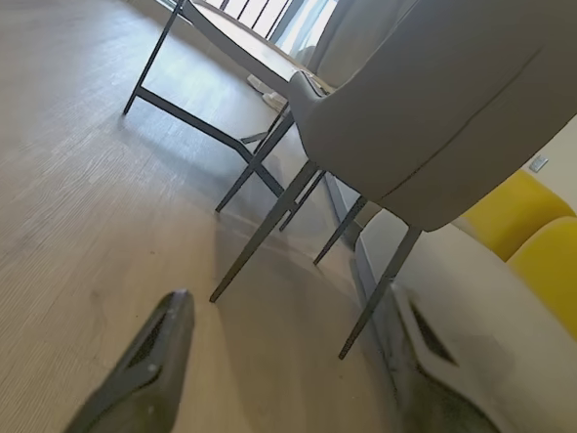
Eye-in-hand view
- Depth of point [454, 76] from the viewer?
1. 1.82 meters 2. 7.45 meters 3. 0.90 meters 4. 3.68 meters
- 3
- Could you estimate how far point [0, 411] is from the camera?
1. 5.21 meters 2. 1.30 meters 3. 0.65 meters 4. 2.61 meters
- 3
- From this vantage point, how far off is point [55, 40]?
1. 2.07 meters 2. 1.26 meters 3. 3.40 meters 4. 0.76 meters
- 1
